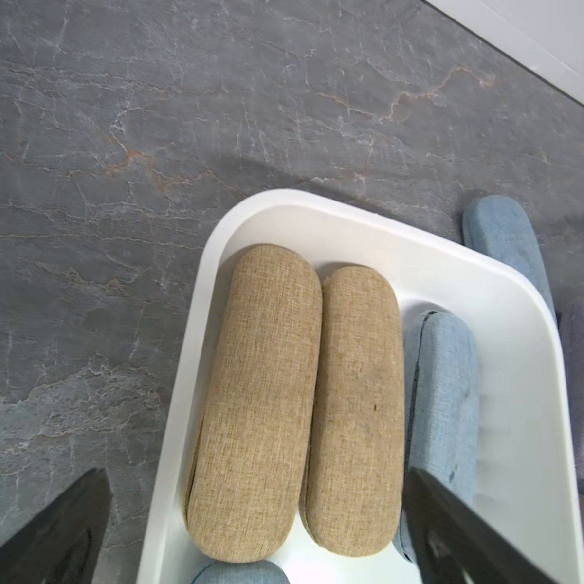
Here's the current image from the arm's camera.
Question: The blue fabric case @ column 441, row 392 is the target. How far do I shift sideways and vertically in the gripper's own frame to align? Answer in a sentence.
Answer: Move the gripper 0.123 m right and 0.066 m down.

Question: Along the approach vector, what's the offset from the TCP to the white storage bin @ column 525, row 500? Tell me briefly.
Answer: 0.072 m from the fingertips.

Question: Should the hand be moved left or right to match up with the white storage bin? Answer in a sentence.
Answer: I'm going with right.

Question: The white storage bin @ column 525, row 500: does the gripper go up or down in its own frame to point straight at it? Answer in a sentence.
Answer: You'd move down.

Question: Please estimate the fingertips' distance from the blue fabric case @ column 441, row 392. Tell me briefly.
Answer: Something like 0.175 m.

